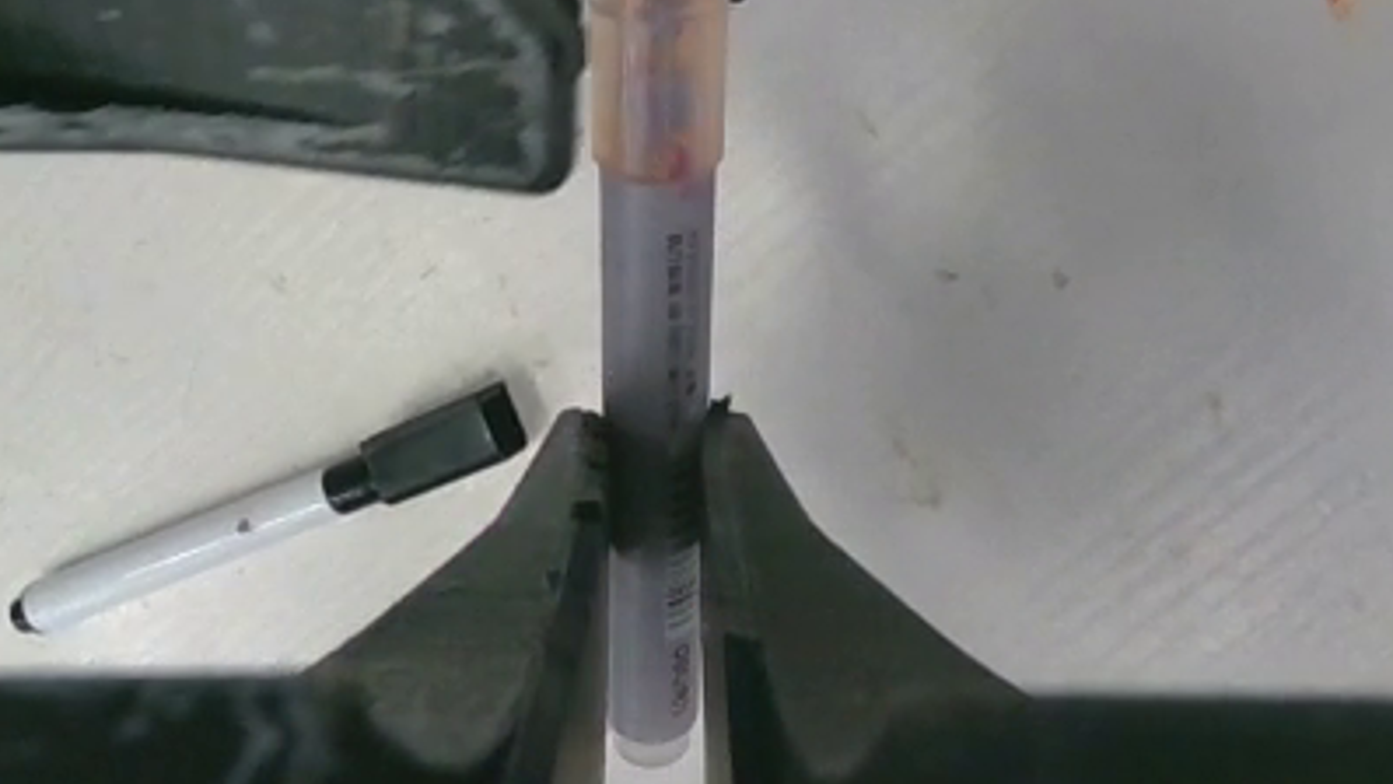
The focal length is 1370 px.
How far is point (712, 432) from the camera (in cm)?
13.7
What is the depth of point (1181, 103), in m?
0.20
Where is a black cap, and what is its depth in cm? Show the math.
Location: (470, 432)
Edges: (330, 493), (517, 414)
Size in the image = sqrt((517 - 330)**2 + (493 - 414)**2) = 203 px
Real size ~ 3.5 cm
Distance from the camera = focal length * real size / size in the image = 1370 * 3.5 / 203 = 23.6 cm
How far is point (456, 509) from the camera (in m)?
0.23
